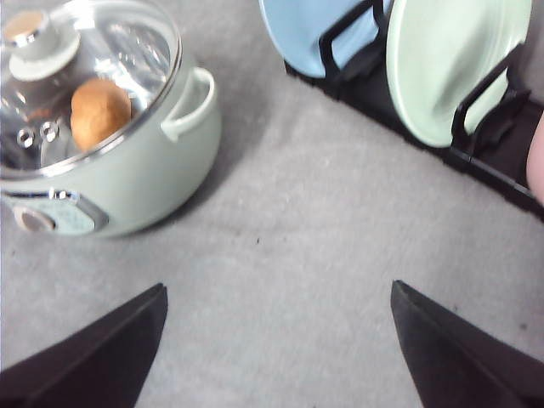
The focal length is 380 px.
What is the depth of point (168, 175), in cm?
38.3
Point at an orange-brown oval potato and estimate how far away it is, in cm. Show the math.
Pixel: (100, 105)
Edge pixels: (71, 126), (124, 91)
Span in the image = √((124 − 71)² + (126 − 91)²) = 64 px
Physical span ≈ 7.2 cm
Distance from the camera = focal length × physical span / span in the image = 380 × 7.2 / 64 = 42.8 cm
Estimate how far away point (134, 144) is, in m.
0.340
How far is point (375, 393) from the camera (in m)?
0.318
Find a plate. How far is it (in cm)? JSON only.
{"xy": [446, 44], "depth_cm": 38.0}
